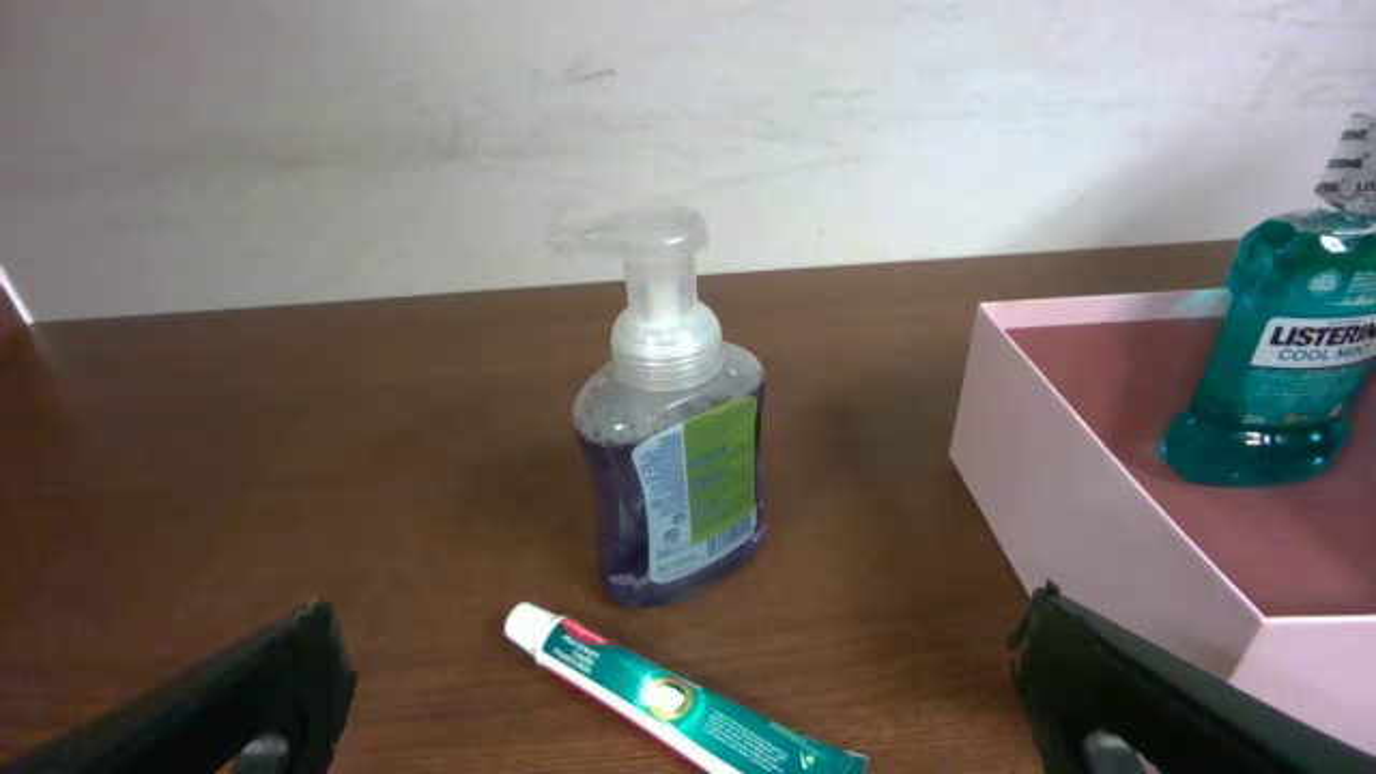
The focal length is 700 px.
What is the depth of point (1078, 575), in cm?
25.9
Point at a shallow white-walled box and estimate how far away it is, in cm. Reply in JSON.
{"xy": [1067, 426], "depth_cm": 25.9}
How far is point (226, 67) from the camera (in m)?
0.510
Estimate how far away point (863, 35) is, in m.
0.524
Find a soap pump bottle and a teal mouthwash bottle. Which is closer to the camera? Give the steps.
Soap pump bottle: pixel (671, 400), depth ≈ 25.5 cm
Teal mouthwash bottle: pixel (1258, 433), depth ≈ 32.8 cm
Depths: 25.5 < 32.8
Closer: soap pump bottle
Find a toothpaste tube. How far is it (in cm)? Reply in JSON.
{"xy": [714, 732], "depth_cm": 24.0}
